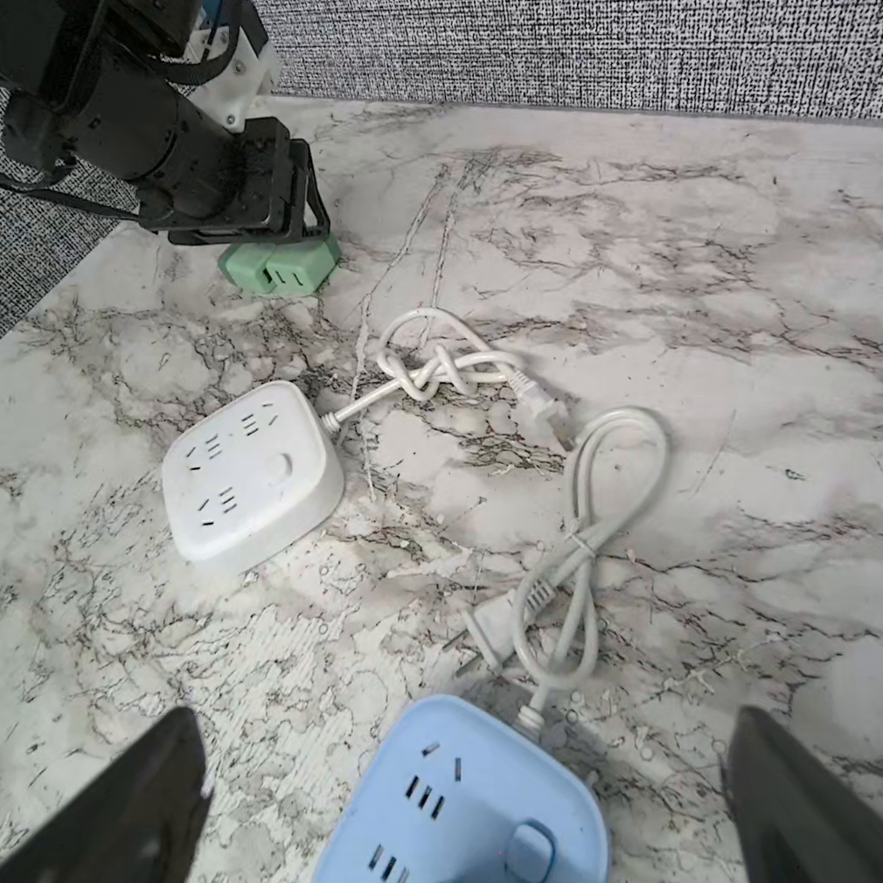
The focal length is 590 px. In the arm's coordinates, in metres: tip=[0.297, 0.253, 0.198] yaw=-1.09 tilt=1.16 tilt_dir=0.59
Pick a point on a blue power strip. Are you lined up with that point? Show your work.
Blue power strip: pixel (475, 810)
Going straight down, the gripper lands at: (583, 848)
Error right in the picture: about -0.040 m
Error up in the picture: about 0.012 m
Picture right, in the arm's axes = (cos(yaw), sin(yaw)) = (cos(-1.09), sin(-1.09)) = (0.462, -0.887)
Picture up, in the arm's axes = (-sin(yaw), cos(yaw)) = (0.887, 0.462)
Move = error right * picture right + error up * picture up = -0.040 * (0.462, -0.887) + 0.012 * (0.887, 0.462) = (-0.008, 0.041) m
New position = tip + move = (0.297, 0.253) + (-0.008, 0.041) = (0.289, 0.294) m
Distance to move = sqrt((-0.008)^2 + 0.041^2) = 0.042 m
Lined up (within 0.02 m)? 0.042 >= 0.02, so no
